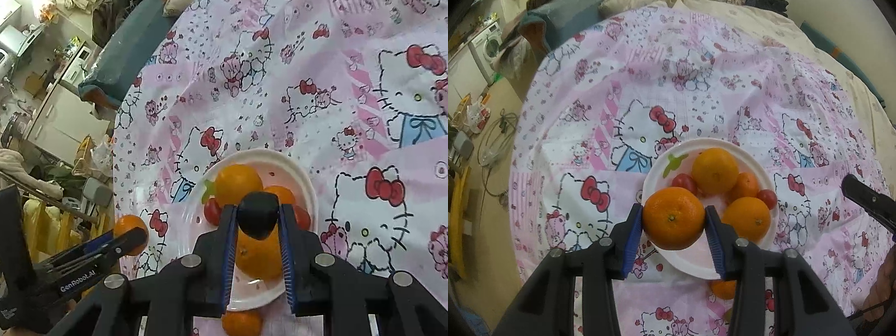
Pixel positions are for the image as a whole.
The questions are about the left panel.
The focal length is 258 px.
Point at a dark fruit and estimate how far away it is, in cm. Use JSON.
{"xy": [256, 213], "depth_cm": 11.4}
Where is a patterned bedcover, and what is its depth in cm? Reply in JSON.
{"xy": [434, 46], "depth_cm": 23.2}
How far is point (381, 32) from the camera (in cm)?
29.6
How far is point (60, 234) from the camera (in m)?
1.259
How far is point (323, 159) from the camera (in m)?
0.279
